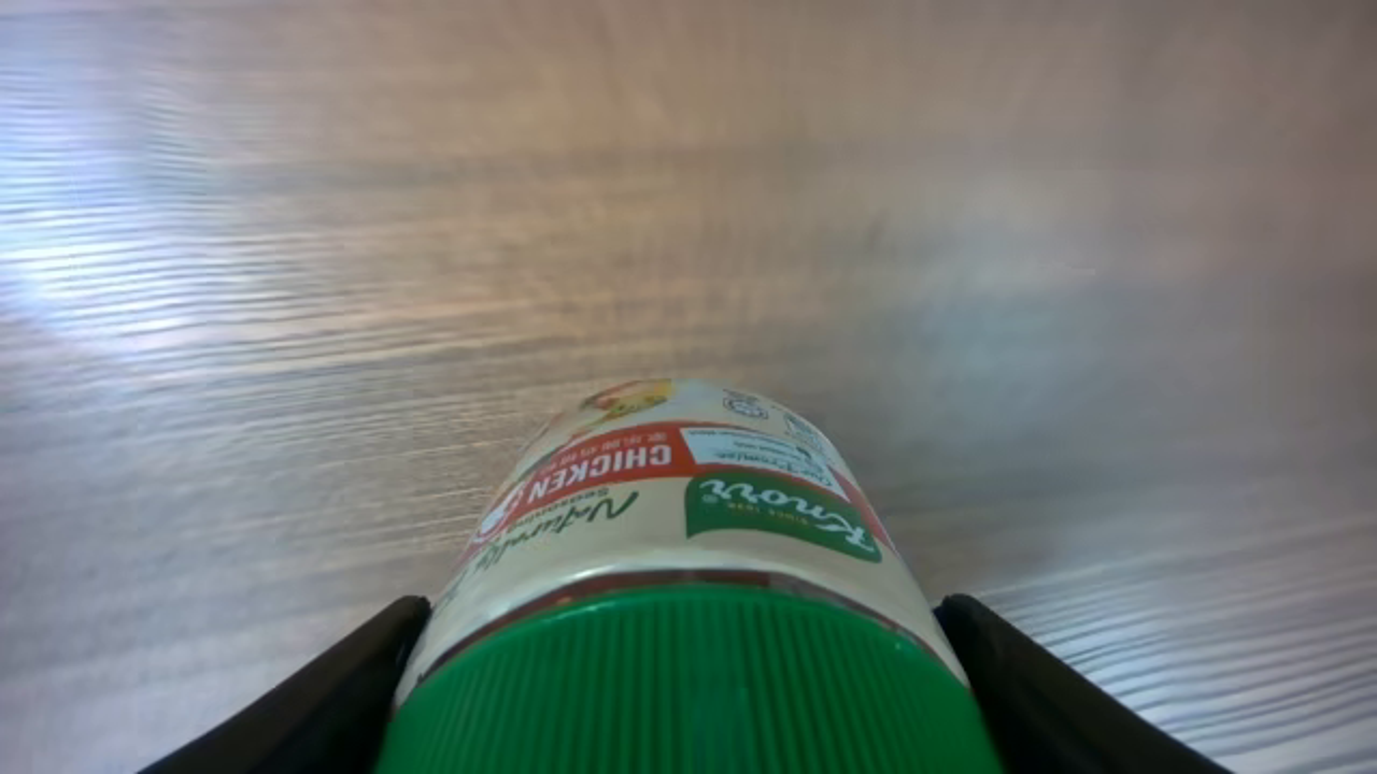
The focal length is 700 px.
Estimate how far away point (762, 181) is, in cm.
23.9
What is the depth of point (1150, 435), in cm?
28.8
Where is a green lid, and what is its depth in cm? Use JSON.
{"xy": [672, 678], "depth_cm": 5.7}
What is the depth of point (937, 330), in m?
0.260
